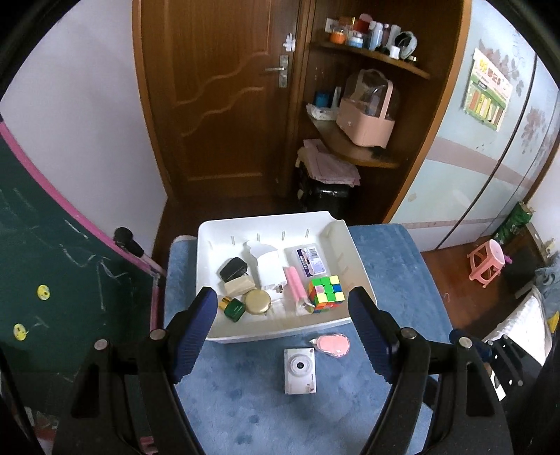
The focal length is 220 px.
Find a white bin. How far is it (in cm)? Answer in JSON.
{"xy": [224, 228], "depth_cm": 44.7}
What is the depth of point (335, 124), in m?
0.924
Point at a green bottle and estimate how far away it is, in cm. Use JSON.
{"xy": [233, 309], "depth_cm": 36.7}
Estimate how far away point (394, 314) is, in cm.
41.0
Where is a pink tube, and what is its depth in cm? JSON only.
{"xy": [296, 285], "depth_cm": 41.4}
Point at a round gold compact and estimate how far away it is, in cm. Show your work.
Pixel: (257, 302)
Edges: (255, 288), (260, 315)
Size in the image = sqrt((260 - 255)^2 + (315 - 288)^2) = 27 px
Real size: about 5.4 cm
Depth = focal length * real size / size in the image = 220 * 5.4 / 27 = 44.0 cm
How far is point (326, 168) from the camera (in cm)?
104.3
